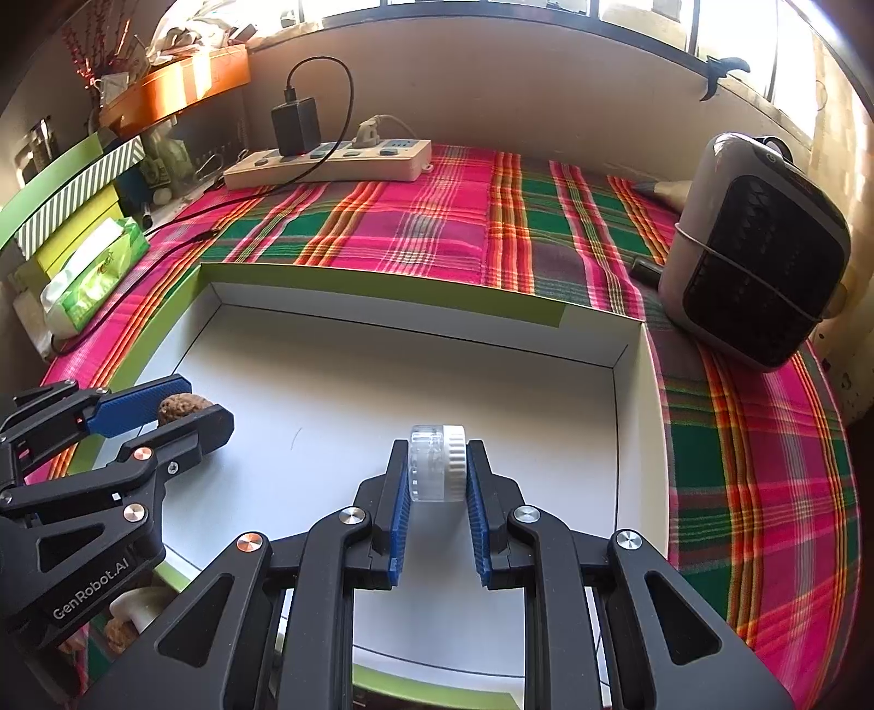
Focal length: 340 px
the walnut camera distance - 4.4in
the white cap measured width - 0.7in
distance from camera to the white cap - 4.1in
